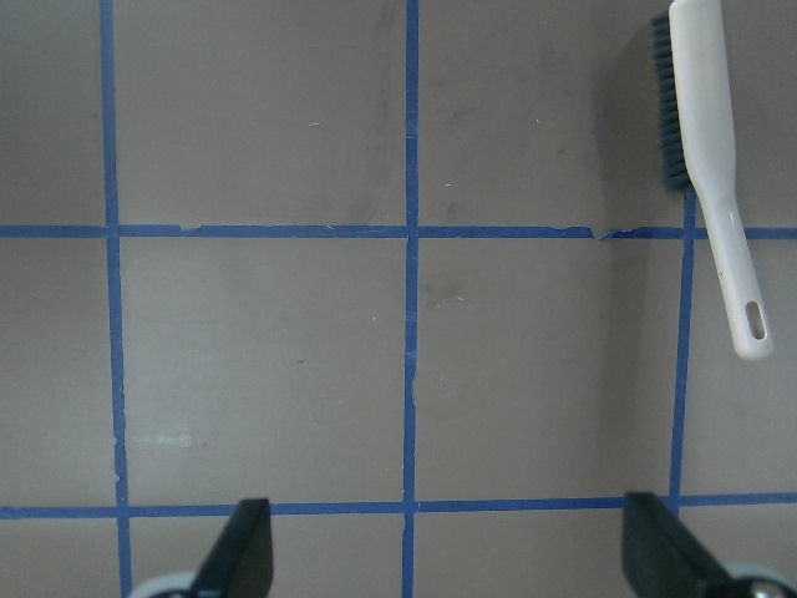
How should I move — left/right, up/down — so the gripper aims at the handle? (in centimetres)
The move is 24 cm right and 2 cm up.

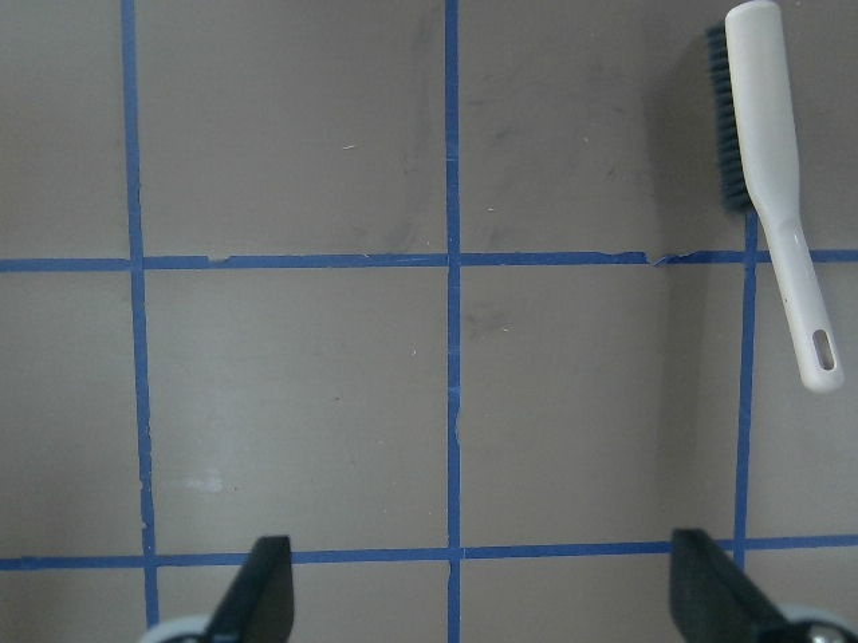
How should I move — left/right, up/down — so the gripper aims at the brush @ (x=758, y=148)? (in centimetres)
The move is 21 cm right and 15 cm up.

